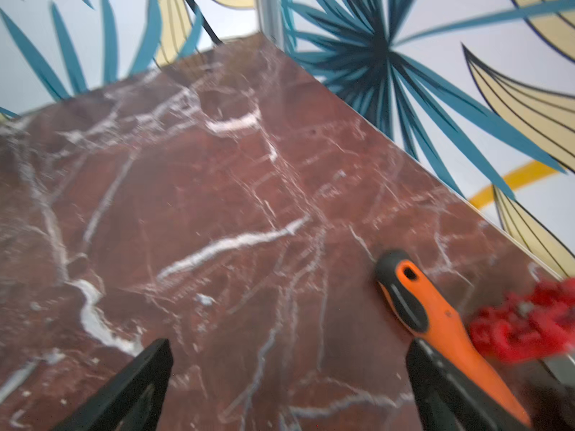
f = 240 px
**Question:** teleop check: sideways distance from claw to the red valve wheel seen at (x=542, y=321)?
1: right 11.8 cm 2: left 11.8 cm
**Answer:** 1

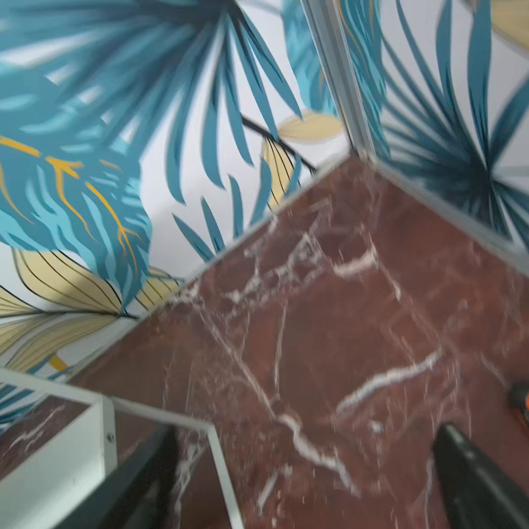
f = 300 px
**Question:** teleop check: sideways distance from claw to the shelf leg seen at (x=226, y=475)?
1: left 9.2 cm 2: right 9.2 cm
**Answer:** 1

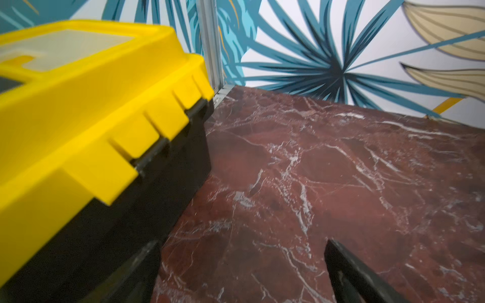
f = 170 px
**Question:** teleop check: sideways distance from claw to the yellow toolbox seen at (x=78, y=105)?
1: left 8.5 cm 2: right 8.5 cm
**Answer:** 1

